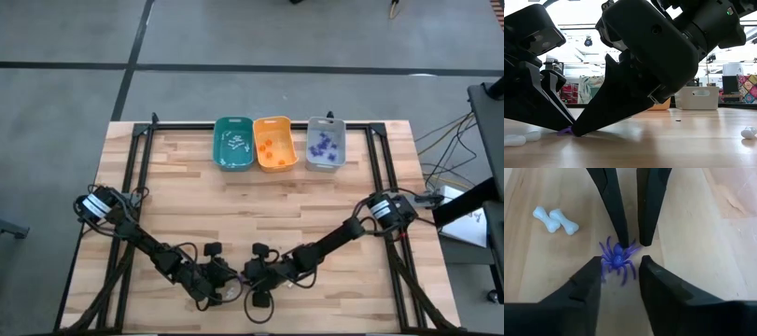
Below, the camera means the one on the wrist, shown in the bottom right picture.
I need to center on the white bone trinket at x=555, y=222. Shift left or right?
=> left
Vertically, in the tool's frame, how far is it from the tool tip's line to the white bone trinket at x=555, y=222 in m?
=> 0.023 meters up
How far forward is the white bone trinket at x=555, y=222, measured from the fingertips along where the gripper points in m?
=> 0.018 meters
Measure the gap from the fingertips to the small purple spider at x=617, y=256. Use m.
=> 0.009 meters
